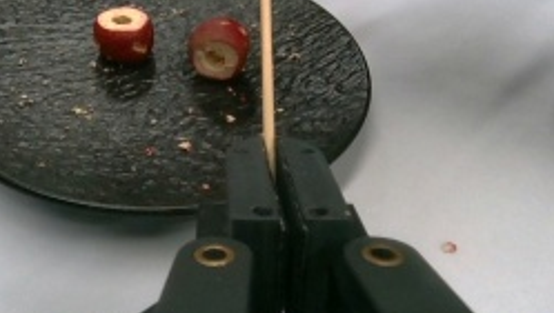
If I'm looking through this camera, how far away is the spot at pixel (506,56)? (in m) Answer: ~0.324 metres.
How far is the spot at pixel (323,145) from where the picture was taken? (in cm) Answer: ~20.6 centimetres.
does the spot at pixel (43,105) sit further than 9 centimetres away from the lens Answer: Yes.
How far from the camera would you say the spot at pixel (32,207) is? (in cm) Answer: ~18.2 centimetres.
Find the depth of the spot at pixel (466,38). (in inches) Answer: ~13.2 inches.
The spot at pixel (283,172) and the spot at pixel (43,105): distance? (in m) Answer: ~0.157 metres.
